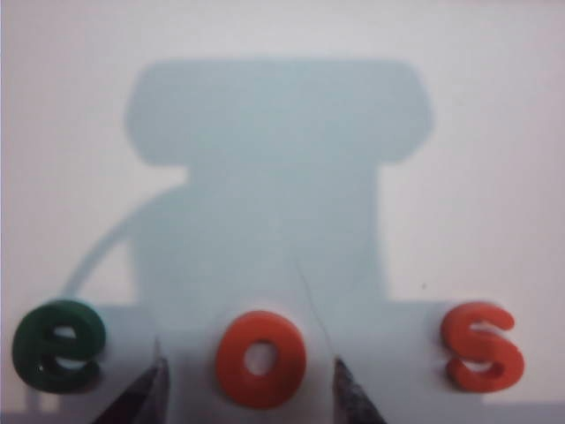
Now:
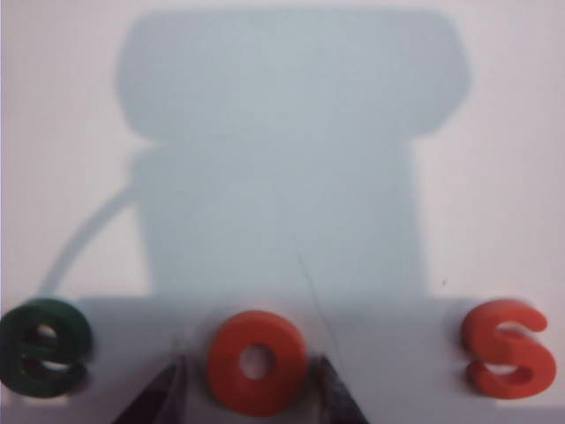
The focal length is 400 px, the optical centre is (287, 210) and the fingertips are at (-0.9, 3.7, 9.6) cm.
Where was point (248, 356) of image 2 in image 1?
[254, 352]
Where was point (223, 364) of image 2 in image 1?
[231, 359]
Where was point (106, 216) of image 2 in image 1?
[125, 232]
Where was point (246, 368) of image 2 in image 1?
[252, 363]
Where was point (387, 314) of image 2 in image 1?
[375, 315]
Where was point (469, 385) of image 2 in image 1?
[448, 381]
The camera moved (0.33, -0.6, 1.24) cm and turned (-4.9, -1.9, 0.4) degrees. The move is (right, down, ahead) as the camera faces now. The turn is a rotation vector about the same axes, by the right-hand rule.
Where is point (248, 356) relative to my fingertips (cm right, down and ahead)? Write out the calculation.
Match in image 1: (254, 352)
Lens distortion: small
Without the rotation = (254, 352) rotated by (4.9, 1.9, -0.4) degrees = (269, 314)
Disparity in y = 314 - 356 = -42 px
Pixels from centre = 314 - 210 = 104 px
Depth = (focal length * move down - pixels from centre * move ahead) / disparity = (400 * (-0.6) - 104 * 1.24) / (-42) = (-240 - 128.96) / (-42) = -368.96 / (-42) = 8.8 cm
Right of the camera = (x - centre x) * depth / focal length = (248 - 287) * 8.8 / 400 = -0.9 cm
Down from the camera = (y - centre y) * depth / focal length = (356 - 210) * 8.8 / 400 = 3.2 cm
From the fingertips = (right, down, depth) - fingertips = (-0.9, 3.2, 8.8) - (-0.9, 3.7, 9.6) = (0.0, -0.5, -0.8) cm
Would closing now pinch that exact spot? yes
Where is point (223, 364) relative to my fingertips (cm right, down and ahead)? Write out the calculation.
Match in image 1: (231, 359)
Lens distortion: small
Without the rotation = (231, 359) rotated by (4.9, 1.9, -0.4) degrees = (247, 321)
Disparity in y = 321 - 364 = -43 px
Pixels from centre = 321 - 210 = 111 px
Depth = (focal length * move down - pixels from centre * move ahead) / disparity = (400 * (-0.6) - 111 * 1.24) / (-43) = (-240 - 137.64) / (-43) = -377.64 / (-43) = 8.8 cm
Right of the camera = (x - centre x) * depth / focal length = (223 - 287) * 8.8 / 400 = -1.4 cm
Down from the camera = (y - centre y) * depth / focal length = (364 - 210) * 8.8 / 400 = 3.4 cm
From the fingertips = (right, down, depth) - fingertips = (-1.4, 3.4, 8.8) - (-0.9, 3.7, 9.6) = (-0.5, -0.3, -0.8) cm
Would closing now pinch that exact spot? yes
